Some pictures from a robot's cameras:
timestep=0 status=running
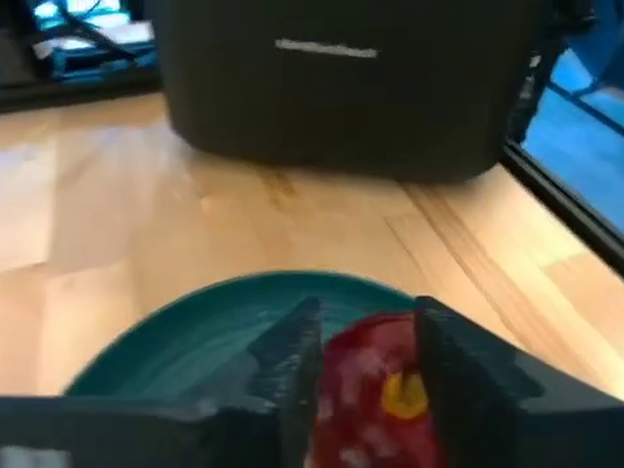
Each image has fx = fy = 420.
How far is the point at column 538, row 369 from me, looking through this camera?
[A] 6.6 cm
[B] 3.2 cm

A

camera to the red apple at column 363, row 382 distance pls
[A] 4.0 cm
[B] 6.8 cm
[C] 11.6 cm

C

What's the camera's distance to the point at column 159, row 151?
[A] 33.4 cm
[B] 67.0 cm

A

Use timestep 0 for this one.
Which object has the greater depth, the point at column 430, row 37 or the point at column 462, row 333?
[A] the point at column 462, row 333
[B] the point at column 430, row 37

B

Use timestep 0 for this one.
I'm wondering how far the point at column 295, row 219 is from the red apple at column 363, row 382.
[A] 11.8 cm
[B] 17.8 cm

B

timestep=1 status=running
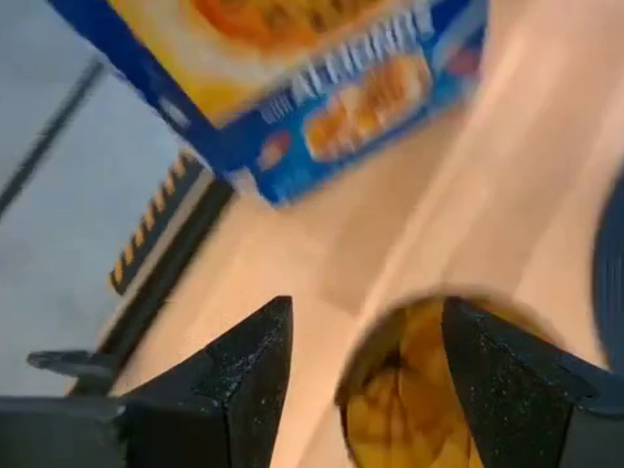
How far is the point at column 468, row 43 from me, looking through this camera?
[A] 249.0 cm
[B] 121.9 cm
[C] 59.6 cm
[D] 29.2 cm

D

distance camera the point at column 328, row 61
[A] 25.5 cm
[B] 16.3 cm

A

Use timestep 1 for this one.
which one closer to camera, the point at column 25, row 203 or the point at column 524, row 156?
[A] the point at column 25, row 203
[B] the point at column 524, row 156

B

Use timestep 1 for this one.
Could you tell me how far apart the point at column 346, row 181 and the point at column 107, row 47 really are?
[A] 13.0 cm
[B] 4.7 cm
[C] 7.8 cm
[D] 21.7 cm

D

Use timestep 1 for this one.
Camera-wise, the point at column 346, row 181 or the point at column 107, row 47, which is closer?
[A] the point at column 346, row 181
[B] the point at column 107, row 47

B

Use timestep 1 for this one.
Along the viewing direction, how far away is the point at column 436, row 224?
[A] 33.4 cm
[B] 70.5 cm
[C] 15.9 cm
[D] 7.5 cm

A

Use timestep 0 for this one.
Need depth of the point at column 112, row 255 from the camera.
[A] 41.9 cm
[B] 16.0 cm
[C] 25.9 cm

C

